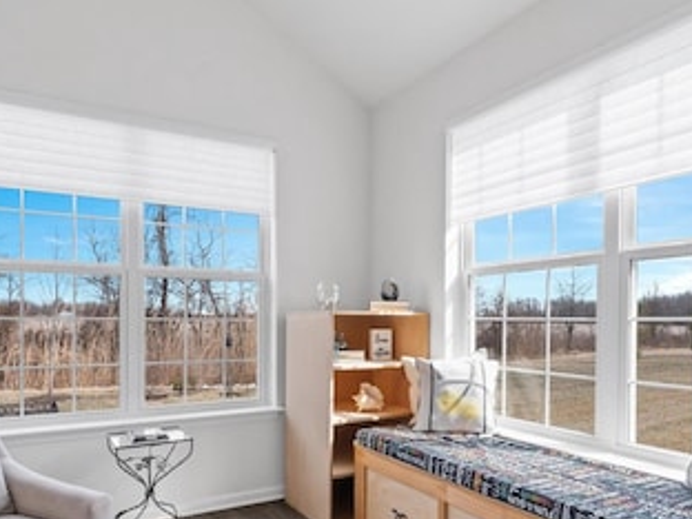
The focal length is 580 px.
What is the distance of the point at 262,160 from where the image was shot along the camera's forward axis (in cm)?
359

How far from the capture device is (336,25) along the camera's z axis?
137 inches

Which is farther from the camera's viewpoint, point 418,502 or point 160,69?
point 160,69

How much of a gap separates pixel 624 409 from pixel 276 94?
2.58 meters

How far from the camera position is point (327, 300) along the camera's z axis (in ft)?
11.7

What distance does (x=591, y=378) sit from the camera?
261 centimetres

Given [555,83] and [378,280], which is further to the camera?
[378,280]

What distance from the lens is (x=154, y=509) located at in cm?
298

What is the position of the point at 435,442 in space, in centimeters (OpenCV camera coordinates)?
(41, 86, 263)

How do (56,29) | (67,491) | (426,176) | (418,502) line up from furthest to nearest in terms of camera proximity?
(426,176)
(56,29)
(418,502)
(67,491)

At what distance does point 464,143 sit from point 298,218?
1071mm

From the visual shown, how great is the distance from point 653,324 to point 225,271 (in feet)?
7.29

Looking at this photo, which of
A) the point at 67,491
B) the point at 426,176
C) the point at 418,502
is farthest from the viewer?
the point at 426,176

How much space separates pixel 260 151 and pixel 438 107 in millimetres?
1072

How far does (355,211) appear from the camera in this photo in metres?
3.89

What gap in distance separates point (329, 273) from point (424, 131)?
1.03 metres

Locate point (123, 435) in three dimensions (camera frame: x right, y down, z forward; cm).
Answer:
(-110, 87, 269)

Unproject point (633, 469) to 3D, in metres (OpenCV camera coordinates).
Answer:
(1.11, 0.83, 2.24)

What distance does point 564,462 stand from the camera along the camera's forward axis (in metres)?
2.32

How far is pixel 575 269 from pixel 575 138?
59cm

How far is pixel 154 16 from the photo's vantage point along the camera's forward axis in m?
3.26

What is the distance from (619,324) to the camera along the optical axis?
2518mm
